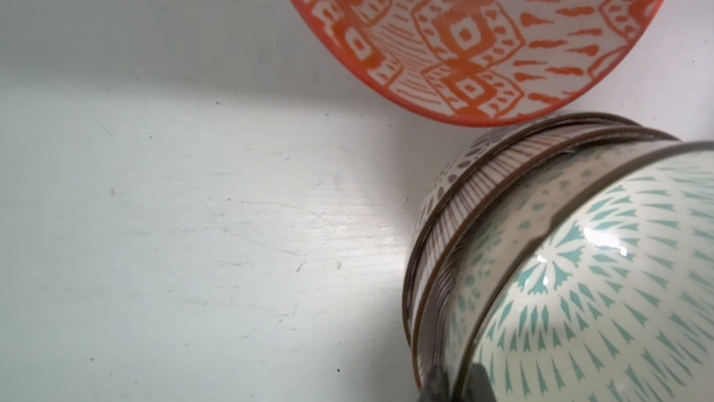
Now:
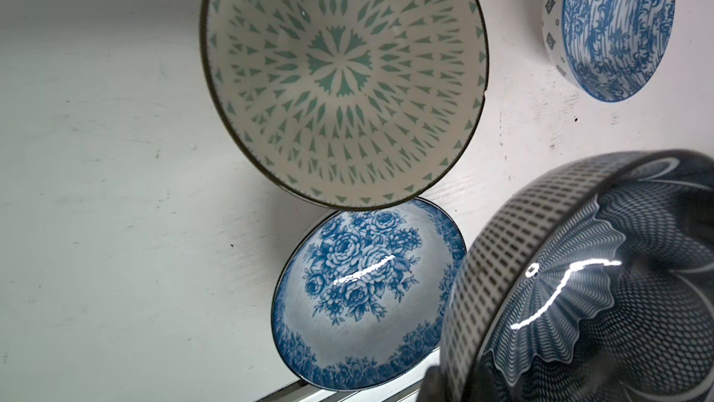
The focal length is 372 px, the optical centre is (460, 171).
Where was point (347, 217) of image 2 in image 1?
hidden
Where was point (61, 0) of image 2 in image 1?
[261, 90]
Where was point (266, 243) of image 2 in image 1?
[373, 374]
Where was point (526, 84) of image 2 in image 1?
hidden
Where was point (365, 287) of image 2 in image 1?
out of view
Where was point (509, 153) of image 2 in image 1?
hidden
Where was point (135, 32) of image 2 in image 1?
[324, 136]
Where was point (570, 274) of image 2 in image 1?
out of view
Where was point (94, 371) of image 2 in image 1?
out of view
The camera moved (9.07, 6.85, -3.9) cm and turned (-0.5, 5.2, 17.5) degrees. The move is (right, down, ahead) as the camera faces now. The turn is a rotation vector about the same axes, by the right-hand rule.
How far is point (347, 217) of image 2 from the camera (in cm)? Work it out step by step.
Match in image 1: hidden, so can't triangulate
Depth by eye ≈ 24.2 cm
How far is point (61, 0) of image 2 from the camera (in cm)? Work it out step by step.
Match in image 1: (261, 90)
Lens distortion: small, but non-square pixels can throw off triangulation
Depth by eye ≈ 16.7 cm
